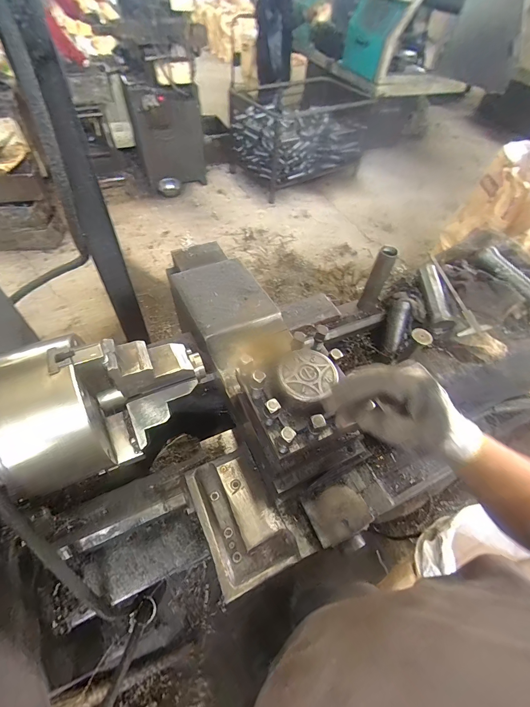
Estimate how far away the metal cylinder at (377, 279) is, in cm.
82.7
